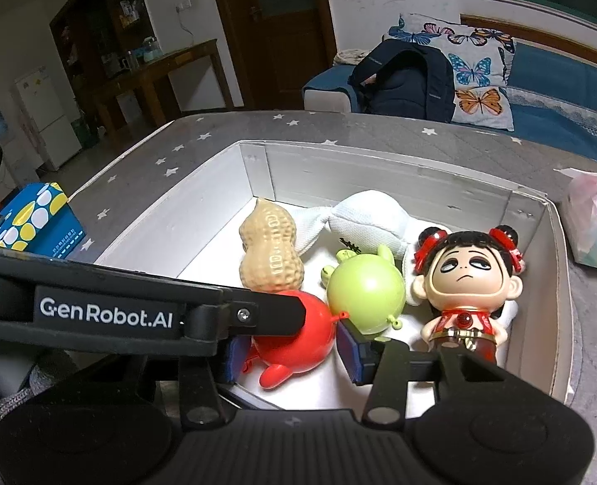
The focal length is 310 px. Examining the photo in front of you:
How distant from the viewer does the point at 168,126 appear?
64.4 centimetres

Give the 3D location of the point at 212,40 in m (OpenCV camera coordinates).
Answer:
(-0.655, -1.576, 1.968)

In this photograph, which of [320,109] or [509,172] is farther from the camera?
[320,109]

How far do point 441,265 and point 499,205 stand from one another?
78 mm

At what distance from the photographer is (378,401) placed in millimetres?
62

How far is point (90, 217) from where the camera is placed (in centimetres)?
40.2

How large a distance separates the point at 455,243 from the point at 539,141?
128.8cm

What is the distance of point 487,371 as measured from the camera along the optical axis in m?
0.068

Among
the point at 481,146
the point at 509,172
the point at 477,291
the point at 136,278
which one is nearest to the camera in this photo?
the point at 136,278

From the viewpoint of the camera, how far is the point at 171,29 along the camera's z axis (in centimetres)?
203.5

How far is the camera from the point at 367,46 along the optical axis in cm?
159.2

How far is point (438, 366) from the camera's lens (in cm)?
8.1

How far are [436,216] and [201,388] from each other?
0.214 meters

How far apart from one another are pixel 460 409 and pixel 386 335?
0.465 feet

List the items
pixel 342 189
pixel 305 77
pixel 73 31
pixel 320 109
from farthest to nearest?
pixel 73 31 → pixel 305 77 → pixel 320 109 → pixel 342 189

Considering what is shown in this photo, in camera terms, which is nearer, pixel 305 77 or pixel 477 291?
pixel 477 291

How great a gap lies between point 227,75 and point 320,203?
2.402 meters

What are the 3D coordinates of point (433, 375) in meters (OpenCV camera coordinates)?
(0.043, 0.041, 0.084)

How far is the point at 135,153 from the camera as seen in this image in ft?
1.819

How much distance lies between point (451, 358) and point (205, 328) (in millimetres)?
71

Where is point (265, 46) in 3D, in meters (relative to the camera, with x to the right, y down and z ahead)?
(-0.258, -1.577, 2.111)

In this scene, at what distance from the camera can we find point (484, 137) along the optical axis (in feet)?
1.217

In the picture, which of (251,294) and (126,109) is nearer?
(251,294)
